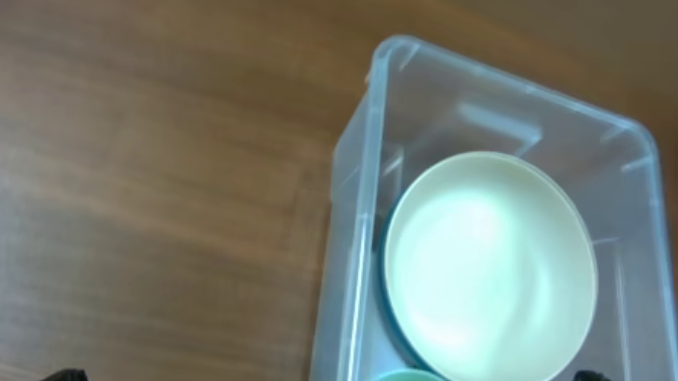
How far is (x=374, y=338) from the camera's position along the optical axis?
433 millimetres

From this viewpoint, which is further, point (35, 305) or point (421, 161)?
point (421, 161)

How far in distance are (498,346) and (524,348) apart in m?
0.02

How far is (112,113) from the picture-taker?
428 millimetres

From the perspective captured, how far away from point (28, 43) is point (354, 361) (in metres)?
0.38

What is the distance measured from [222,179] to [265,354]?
0.509 feet

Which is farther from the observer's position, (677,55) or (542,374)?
(677,55)

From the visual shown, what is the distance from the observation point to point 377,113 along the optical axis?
0.36 meters

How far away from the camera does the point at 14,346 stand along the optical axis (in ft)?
1.11

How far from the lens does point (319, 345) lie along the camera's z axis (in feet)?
1.35

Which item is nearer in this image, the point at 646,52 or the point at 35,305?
the point at 35,305

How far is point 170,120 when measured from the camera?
0.44 meters

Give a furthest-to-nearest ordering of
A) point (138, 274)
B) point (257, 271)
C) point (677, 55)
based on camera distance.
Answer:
point (677, 55), point (257, 271), point (138, 274)

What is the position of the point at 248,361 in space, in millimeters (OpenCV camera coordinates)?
(-73, 138, 391)

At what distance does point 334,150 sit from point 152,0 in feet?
0.74

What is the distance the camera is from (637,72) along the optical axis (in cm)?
67.5

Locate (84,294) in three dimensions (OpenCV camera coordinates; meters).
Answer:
(-0.192, 0.079, 0.367)

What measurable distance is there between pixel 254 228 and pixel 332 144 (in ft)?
0.39

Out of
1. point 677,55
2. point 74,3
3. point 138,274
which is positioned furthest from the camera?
point 677,55

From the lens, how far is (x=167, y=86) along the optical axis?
455 millimetres

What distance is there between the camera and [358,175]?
365 mm

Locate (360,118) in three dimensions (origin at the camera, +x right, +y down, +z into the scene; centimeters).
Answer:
(1.6, -5.5, 39.1)

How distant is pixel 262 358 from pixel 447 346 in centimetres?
16.3
